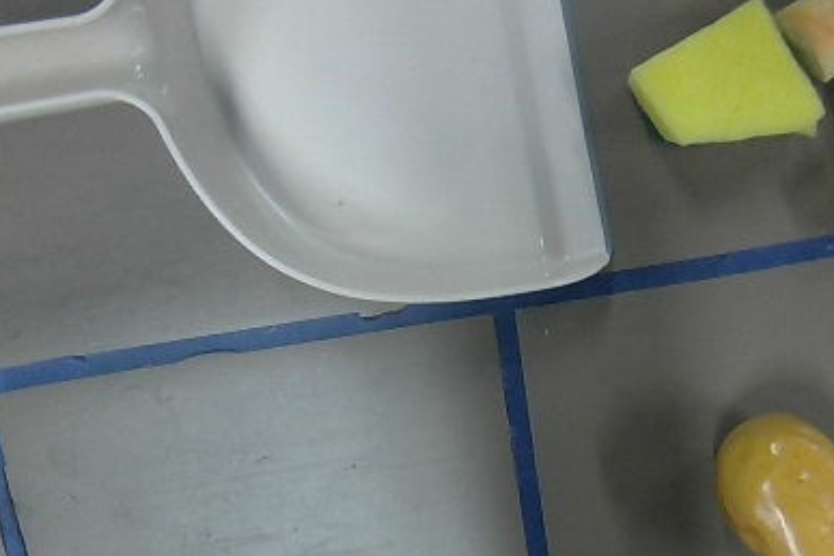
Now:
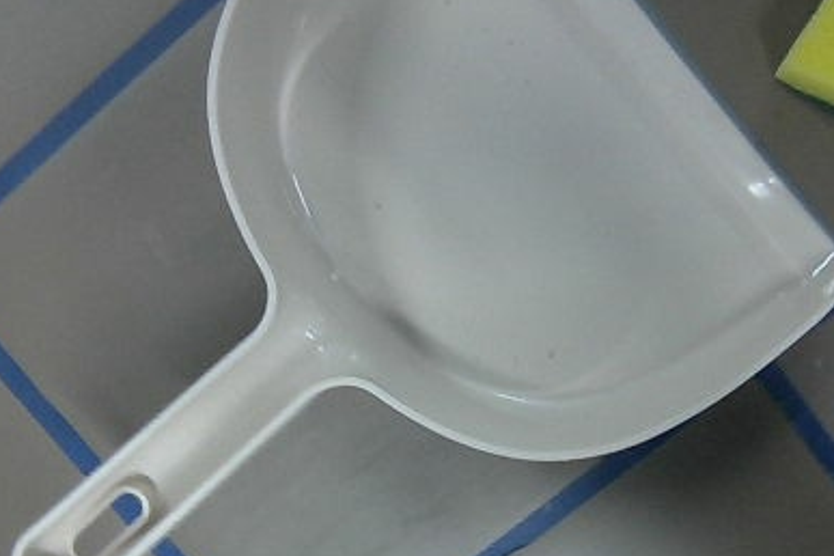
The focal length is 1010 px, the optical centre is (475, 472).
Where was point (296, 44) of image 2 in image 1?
out of view
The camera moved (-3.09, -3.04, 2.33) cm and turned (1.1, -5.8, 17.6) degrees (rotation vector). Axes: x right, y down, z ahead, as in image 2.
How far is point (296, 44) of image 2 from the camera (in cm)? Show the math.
Same point in image 1: out of view, so can't triangulate
Depth ≈ 39.0 cm
